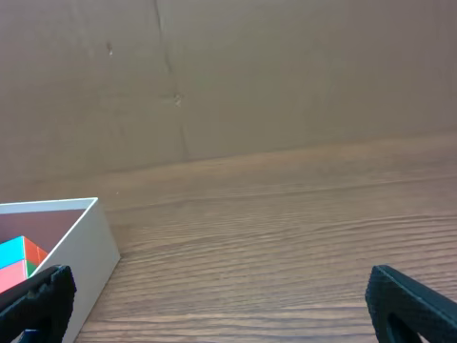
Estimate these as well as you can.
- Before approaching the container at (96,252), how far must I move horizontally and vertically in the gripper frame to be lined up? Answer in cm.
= 13.6 to the left; 15.7 down
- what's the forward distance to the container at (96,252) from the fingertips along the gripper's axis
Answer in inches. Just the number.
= 8.1
